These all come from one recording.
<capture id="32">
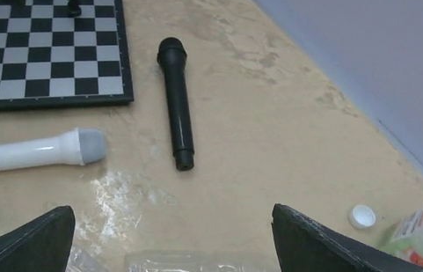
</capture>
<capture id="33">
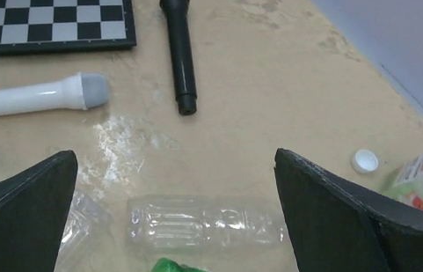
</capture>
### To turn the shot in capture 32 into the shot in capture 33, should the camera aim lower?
yes

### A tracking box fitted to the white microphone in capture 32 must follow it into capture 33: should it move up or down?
up

